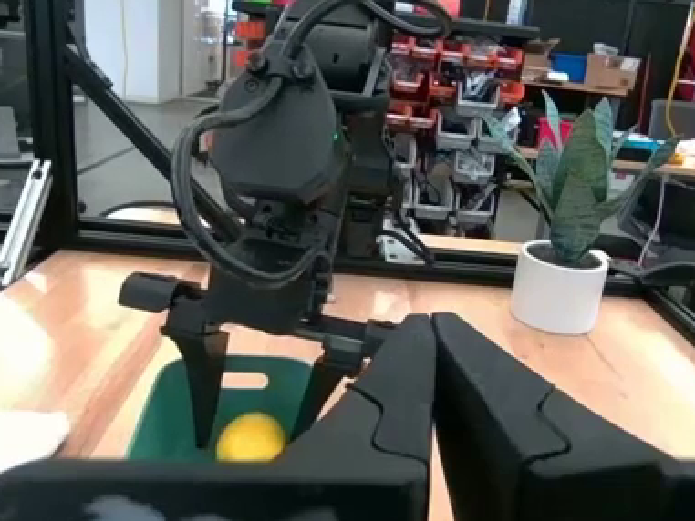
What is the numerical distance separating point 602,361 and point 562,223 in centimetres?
14.1

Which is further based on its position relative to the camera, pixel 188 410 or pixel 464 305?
pixel 464 305

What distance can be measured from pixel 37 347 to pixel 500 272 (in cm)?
50.3

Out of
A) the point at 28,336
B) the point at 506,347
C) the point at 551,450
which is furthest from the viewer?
the point at 506,347

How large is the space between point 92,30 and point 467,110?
3.867m

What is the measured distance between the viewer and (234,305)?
1.025ft

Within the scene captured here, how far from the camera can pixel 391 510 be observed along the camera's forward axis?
3.5 cm

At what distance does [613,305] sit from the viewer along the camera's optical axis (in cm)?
69.8

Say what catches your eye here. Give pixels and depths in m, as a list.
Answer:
- lemon (248,436): 0.366 m

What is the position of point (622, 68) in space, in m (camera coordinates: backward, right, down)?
(-3.583, 1.730, -1.208)

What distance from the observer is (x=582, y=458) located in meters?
0.056

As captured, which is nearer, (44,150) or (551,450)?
(551,450)

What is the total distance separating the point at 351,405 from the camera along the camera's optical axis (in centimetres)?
6.9

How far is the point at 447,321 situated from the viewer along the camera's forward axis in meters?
0.098

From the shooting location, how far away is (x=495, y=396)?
7.1 centimetres

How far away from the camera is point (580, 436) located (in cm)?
6.1

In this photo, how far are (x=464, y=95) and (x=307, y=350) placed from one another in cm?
182.2

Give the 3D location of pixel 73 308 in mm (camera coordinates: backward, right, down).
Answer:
(-579, -262, 46)
